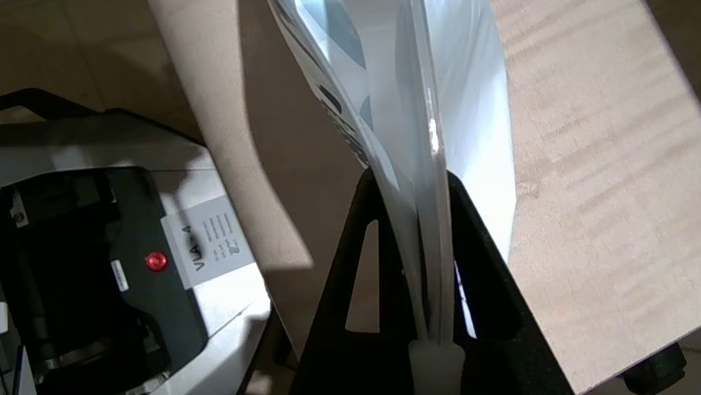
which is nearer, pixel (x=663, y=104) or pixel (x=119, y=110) pixel (x=663, y=104)
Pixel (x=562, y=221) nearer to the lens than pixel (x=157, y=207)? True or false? true
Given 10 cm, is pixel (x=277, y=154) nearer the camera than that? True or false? false
